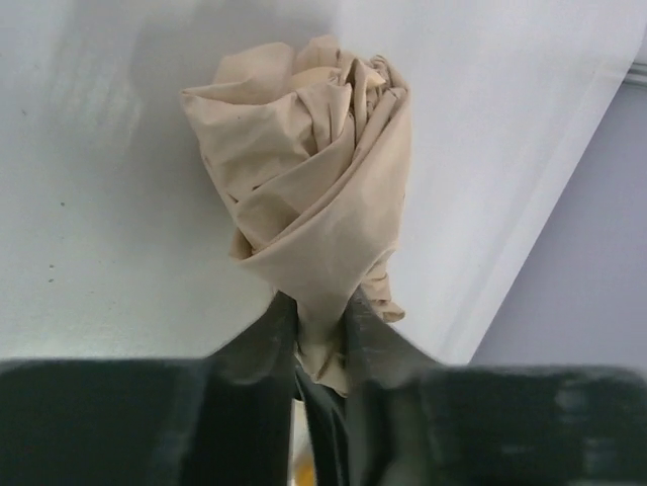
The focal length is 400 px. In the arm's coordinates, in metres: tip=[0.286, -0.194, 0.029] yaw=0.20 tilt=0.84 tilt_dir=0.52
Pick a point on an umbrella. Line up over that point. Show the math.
Umbrella: at (302, 152)
Going straight down, the gripper lands at: (276, 263)
Offset right in the picture ≈ -0.010 m (measured parallel to the ground, though from here the point appears right of the landing spot)
Offset up in the picture ≈ 0.060 m
Picture right, in the arm's axes = (cos(yaw), sin(yaw)) = (cos(0.20), sin(0.20)) = (0.980, 0.199)
Picture up, in the arm's axes = (-sin(yaw), cos(yaw)) = (-0.199, 0.980)
Move = offset right × picture right + offset up × picture up = -0.010 × (0.980, 0.199) + 0.060 × (-0.199, 0.980) = (-0.022, 0.057) m
Goal = tip + move = (0.286, -0.194) + (-0.022, 0.057) = (0.264, -0.137) m
Length of the move = √((-0.022)² + 0.057²) = 0.061 m
Lined up before the move (within 0.02 m)? 0.061 ≥ 0.02, so no
